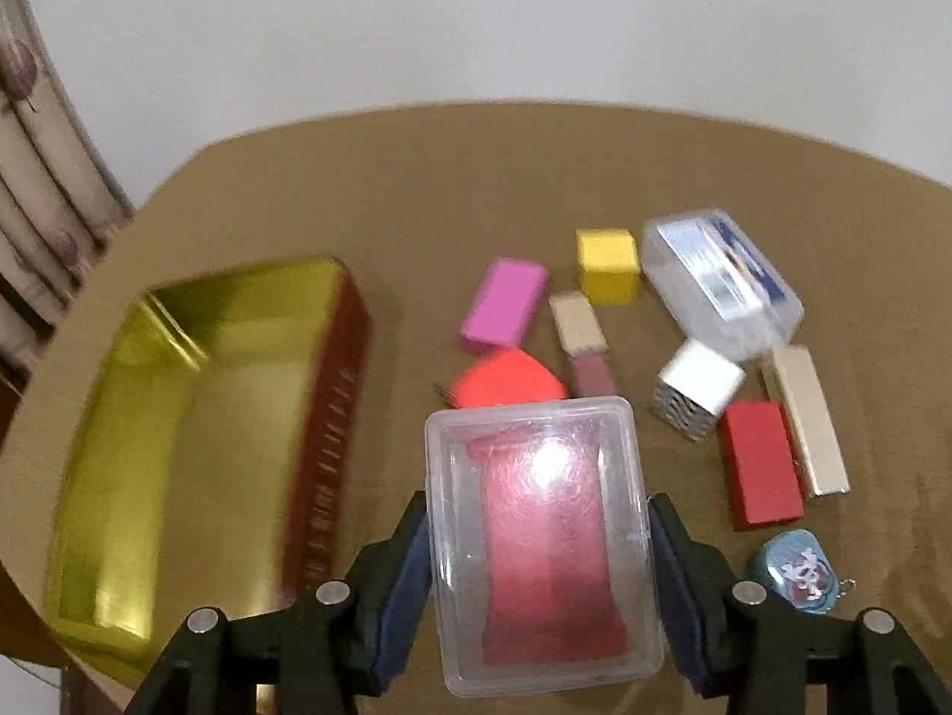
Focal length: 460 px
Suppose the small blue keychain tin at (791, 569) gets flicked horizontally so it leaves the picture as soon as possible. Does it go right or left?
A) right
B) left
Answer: A
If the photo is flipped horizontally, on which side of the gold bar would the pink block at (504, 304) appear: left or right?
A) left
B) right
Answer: B
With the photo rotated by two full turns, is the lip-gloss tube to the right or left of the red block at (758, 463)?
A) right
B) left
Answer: B
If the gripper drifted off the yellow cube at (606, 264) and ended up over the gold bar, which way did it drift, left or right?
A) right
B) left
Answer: A
